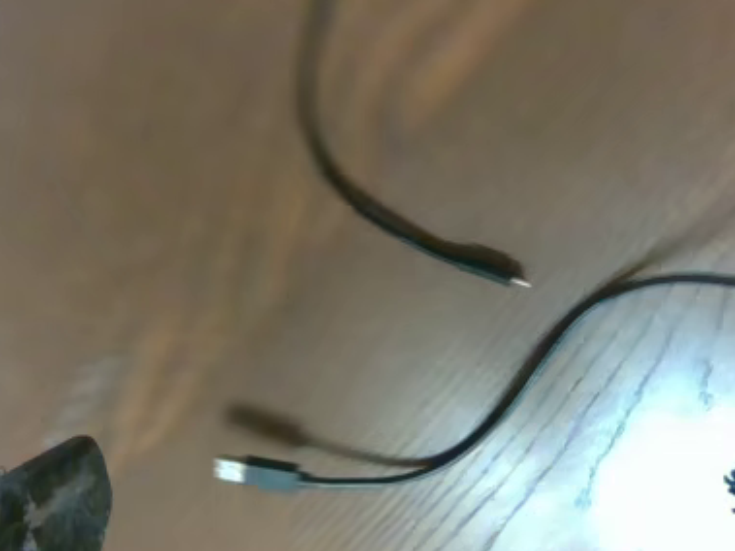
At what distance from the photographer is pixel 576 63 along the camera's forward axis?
0.255 m

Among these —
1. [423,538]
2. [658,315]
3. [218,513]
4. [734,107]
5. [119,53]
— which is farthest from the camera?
[218,513]

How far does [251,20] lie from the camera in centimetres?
28.3

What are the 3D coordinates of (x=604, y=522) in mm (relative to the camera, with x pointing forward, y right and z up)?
(302, 117, -122)

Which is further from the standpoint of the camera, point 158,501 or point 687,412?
point 158,501

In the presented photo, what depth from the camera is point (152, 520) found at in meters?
0.367

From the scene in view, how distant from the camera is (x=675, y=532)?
0.295 m

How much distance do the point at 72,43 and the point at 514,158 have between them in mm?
215

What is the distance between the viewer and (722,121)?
0.247 m

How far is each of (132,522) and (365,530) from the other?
139 mm

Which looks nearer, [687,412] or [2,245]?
[687,412]

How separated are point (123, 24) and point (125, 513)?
0.869 ft

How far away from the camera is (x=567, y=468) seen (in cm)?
30.0

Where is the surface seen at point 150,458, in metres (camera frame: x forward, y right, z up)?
(0.356, -0.119, -0.101)

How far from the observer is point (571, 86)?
0.258 metres

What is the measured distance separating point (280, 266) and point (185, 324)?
0.205 ft

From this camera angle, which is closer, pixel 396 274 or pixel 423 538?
pixel 396 274

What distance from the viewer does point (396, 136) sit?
0.921ft

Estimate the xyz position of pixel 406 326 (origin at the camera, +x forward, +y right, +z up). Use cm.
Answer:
(30.2, 1.9, -2.5)

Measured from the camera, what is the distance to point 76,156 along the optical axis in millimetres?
321

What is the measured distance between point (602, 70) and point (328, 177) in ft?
0.418

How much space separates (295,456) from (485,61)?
21.8cm

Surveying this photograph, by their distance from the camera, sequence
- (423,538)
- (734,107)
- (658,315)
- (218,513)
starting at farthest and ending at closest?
(218,513)
(423,538)
(658,315)
(734,107)
